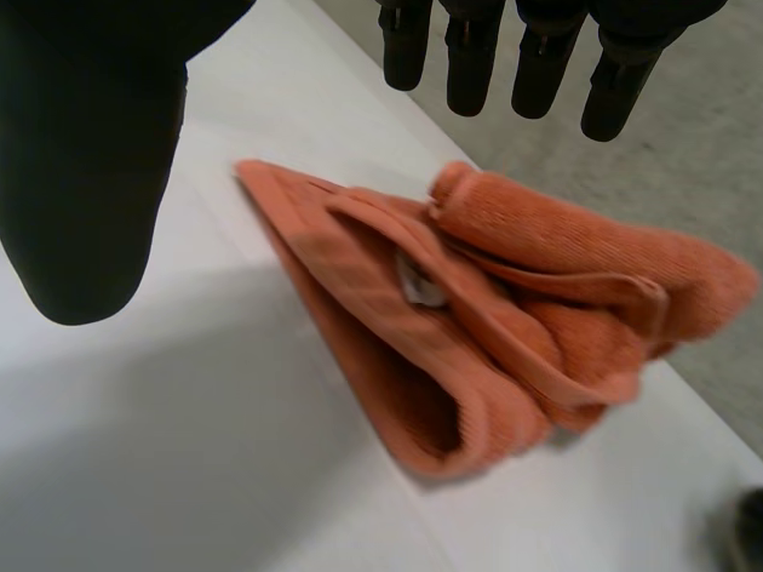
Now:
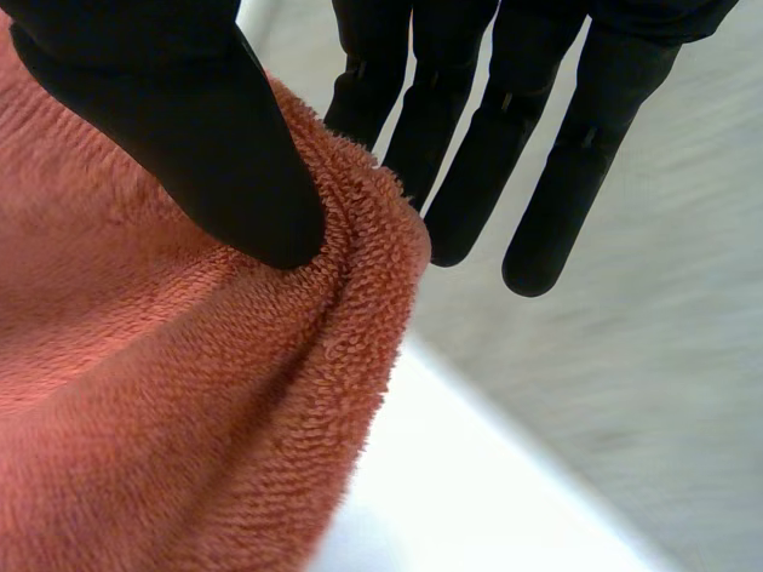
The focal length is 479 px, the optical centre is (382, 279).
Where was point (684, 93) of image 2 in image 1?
out of view
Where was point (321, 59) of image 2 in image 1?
out of view
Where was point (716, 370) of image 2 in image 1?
[728, 187]
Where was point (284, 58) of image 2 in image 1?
out of view
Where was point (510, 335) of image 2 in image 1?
[556, 152]
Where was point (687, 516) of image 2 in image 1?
hidden
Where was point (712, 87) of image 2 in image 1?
out of view
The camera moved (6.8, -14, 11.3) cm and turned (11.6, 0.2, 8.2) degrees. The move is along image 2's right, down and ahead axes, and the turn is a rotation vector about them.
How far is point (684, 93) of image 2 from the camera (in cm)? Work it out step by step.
Match in image 1: out of view, so can't triangulate
Depth: about 47.1 cm
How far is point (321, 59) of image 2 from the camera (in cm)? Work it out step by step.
Match in image 1: out of view, so can't triangulate
Depth: about 72.6 cm
